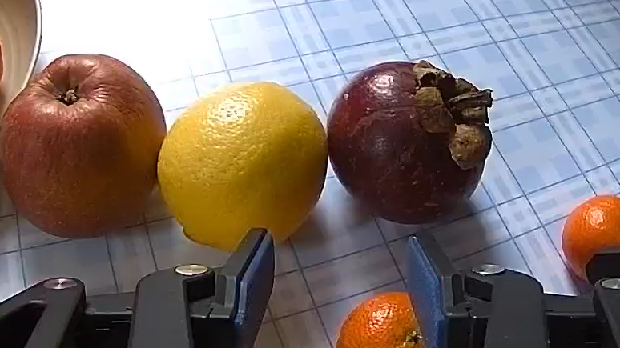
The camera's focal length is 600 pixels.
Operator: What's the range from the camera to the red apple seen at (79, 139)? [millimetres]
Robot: 173 mm
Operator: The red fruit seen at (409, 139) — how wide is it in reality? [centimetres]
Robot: 6 cm
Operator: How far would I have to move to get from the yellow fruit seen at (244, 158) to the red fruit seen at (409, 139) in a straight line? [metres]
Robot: 0.05 m
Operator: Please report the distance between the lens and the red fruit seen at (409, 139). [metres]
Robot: 0.19 m
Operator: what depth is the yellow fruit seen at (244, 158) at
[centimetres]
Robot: 18 cm
